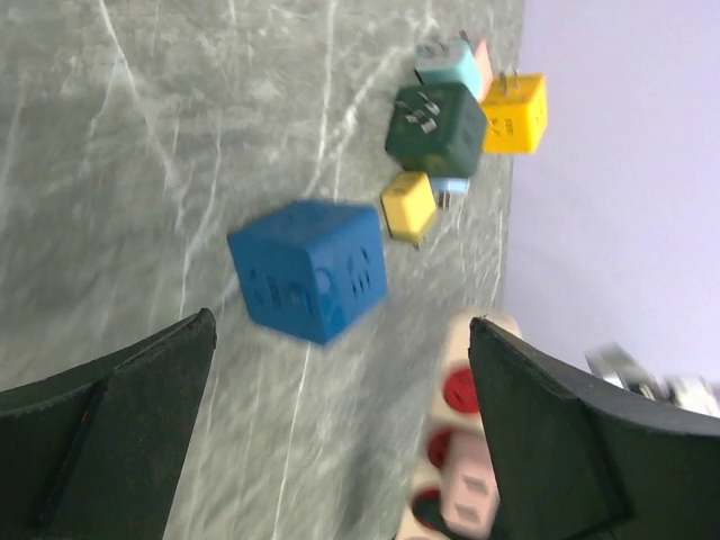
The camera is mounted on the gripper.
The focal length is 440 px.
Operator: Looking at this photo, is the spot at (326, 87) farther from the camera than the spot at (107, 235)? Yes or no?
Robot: Yes
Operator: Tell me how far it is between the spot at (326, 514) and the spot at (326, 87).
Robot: 0.327 m
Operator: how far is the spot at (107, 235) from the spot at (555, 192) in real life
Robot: 0.566 m
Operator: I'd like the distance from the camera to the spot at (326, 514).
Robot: 0.360 m
